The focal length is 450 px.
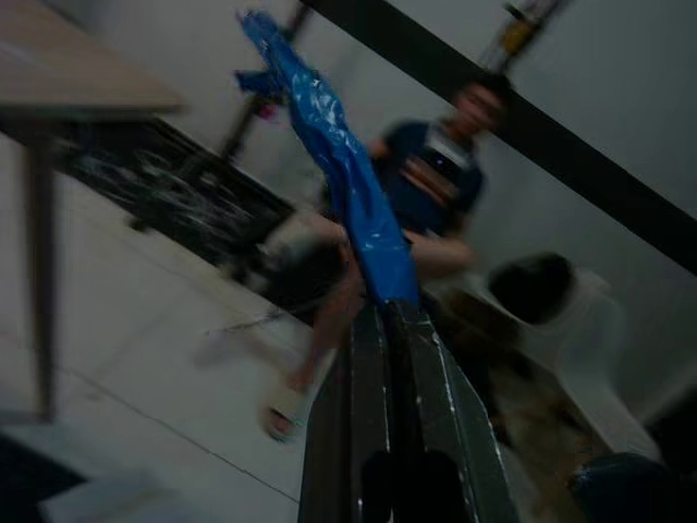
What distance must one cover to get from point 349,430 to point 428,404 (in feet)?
0.044

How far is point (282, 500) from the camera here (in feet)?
3.150

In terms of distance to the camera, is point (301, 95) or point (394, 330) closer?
point (394, 330)

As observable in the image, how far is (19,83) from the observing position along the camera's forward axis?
37.9cm

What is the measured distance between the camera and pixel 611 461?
171mm

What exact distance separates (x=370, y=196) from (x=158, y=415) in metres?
1.012

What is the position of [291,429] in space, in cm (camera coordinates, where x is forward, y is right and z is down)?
(110.5, -15.4, 42.1)

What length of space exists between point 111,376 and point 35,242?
16.54 inches

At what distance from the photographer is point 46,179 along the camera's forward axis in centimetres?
61.4

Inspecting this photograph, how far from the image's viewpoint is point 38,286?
28.42 inches

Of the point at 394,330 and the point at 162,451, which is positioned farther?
the point at 162,451

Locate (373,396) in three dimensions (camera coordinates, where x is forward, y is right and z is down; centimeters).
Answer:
(7.4, 0.3, 2.3)

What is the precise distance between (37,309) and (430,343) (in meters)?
0.858

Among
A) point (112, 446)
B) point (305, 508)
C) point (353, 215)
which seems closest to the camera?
point (305, 508)

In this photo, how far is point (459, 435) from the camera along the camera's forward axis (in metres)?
0.068

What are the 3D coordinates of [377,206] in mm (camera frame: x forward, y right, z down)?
(124, 7, -15)

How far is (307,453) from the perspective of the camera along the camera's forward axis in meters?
0.075

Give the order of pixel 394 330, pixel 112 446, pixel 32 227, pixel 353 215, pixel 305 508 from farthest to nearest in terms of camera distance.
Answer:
1. pixel 112 446
2. pixel 32 227
3. pixel 353 215
4. pixel 394 330
5. pixel 305 508

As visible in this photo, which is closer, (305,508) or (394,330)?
(305,508)

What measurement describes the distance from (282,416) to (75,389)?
460mm

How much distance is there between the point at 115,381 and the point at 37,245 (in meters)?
0.414

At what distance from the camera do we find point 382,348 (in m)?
0.087

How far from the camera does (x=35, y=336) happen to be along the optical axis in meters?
0.765
